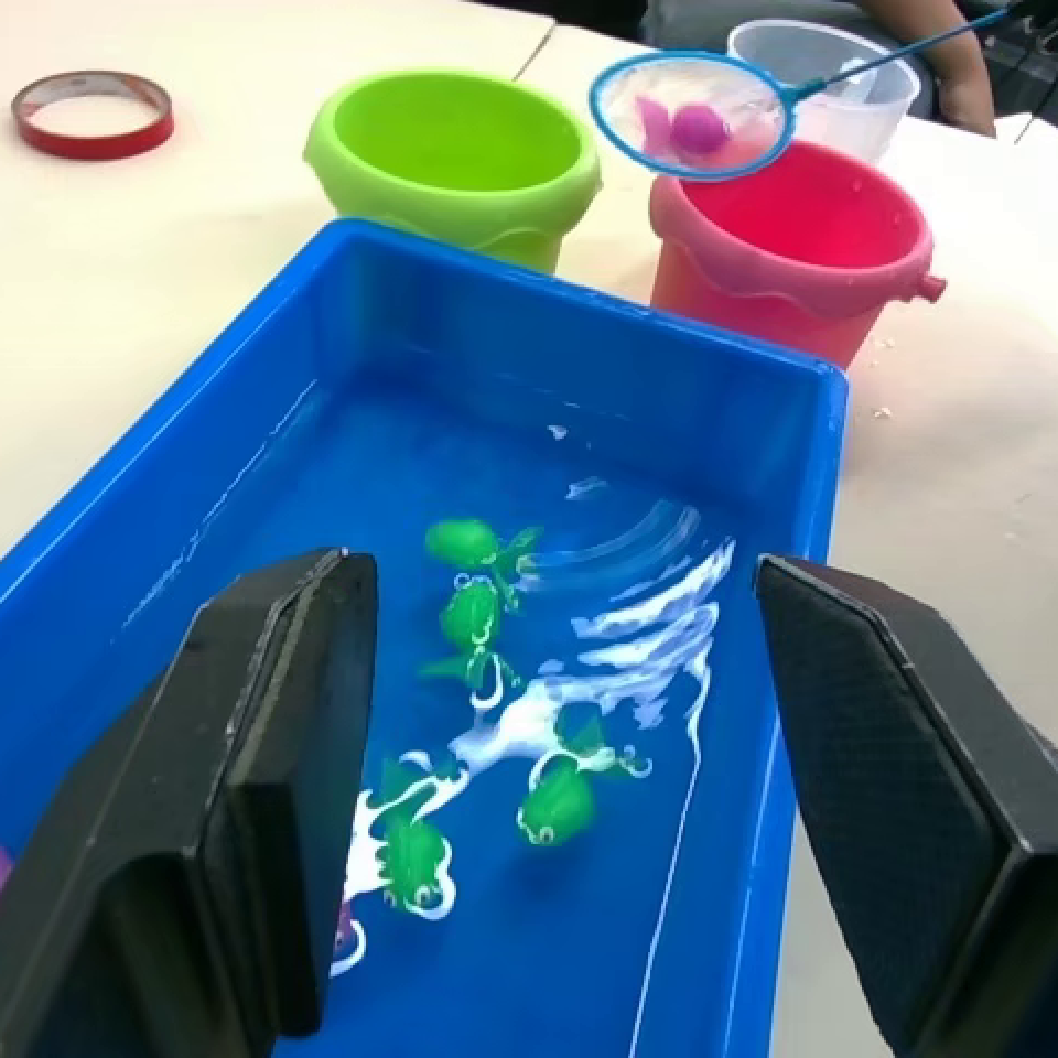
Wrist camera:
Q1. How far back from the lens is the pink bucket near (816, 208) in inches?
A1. 14.6 in

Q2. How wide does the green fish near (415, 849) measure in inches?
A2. 0.6 in

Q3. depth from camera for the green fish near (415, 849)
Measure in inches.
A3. 8.5 in

